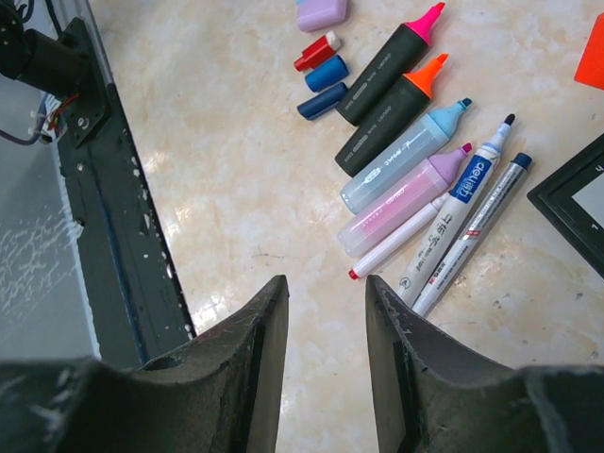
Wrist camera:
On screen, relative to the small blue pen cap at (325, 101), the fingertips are lower.
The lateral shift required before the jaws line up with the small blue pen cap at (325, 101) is 0.005 metres left.
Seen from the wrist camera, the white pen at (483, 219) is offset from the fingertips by 0.088 metres right.
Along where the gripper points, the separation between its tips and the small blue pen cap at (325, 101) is 0.192 metres.
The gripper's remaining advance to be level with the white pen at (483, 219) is 0.075 metres.
